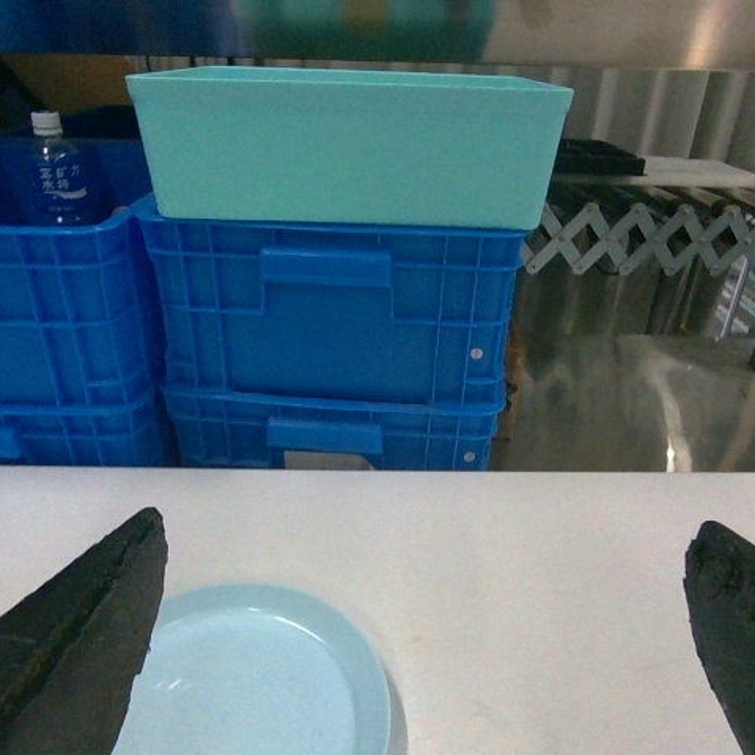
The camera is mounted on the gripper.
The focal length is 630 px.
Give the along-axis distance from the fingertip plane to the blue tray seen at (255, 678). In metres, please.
around 0.155 metres

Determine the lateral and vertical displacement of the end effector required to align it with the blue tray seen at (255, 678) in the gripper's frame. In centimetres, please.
left 7.8 centimetres, down 25.9 centimetres

